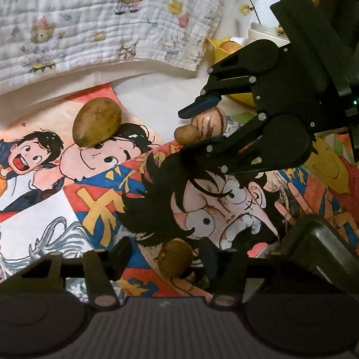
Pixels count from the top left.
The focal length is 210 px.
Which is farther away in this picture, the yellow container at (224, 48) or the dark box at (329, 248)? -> yellow container
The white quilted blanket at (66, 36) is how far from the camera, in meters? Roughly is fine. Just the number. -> 0.17
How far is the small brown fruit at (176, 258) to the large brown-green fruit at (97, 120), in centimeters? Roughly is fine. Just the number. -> 16
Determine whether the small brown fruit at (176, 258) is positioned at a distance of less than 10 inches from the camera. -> yes
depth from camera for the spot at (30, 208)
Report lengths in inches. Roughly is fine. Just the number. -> 6
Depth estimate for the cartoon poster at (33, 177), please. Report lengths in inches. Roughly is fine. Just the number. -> 7
